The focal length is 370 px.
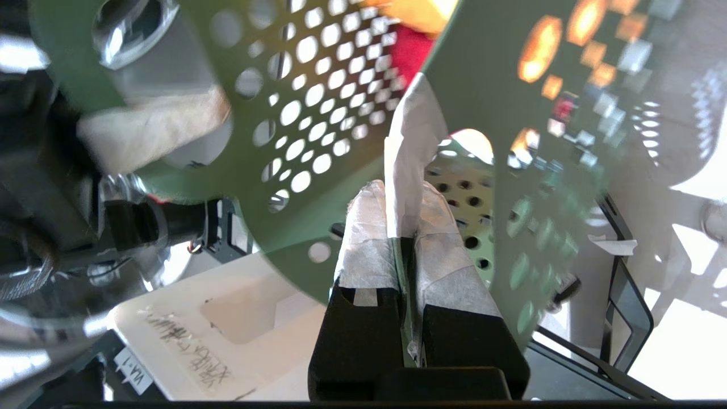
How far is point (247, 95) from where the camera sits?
223mm

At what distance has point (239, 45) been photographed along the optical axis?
0.696ft

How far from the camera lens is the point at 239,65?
216 mm

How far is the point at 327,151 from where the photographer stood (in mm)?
273

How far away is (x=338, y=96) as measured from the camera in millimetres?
252

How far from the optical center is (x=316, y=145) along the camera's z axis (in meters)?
0.262

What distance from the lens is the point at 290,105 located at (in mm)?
236

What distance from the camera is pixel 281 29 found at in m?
0.216

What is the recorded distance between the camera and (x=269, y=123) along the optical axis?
0.234 metres
